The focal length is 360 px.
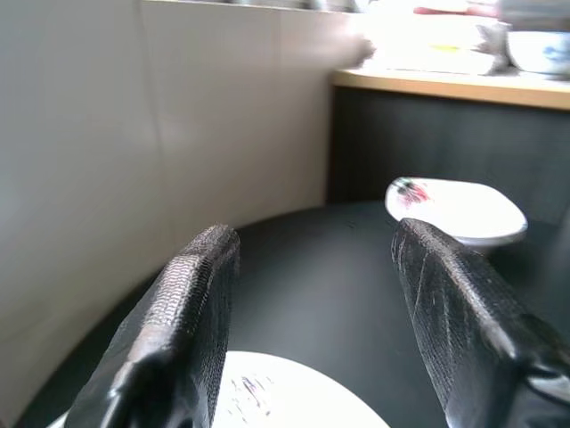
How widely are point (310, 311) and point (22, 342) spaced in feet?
0.729

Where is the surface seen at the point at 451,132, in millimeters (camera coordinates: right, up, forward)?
(232, 108, 501)

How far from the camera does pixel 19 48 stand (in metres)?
0.223

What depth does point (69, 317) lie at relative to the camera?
0.294 metres

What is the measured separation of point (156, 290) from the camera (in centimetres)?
6.6

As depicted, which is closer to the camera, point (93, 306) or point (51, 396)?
point (51, 396)

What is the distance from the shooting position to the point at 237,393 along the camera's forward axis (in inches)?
8.47

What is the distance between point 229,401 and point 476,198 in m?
0.347

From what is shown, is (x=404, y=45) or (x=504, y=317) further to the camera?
(x=404, y=45)

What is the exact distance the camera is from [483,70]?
1.654 feet

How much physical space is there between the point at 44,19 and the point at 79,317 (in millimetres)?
224

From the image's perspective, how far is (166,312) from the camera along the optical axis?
0.201ft

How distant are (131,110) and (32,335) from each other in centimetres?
19.1

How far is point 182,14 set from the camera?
30.8 cm

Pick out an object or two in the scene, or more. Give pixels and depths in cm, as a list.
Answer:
- bowl [454,209]: 41.1 cm

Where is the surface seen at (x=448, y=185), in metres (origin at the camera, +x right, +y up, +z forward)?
(0.190, 0.028, 0.420)

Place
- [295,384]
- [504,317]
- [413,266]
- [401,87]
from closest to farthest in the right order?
1. [504,317]
2. [413,266]
3. [295,384]
4. [401,87]

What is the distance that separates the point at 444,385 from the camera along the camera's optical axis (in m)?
0.073
